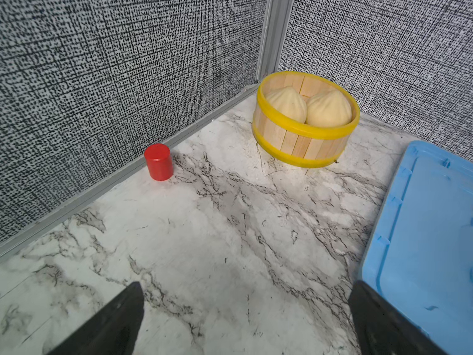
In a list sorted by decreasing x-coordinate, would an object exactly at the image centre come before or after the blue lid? after
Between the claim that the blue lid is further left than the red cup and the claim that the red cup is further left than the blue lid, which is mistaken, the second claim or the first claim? the first claim
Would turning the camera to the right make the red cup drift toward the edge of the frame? yes
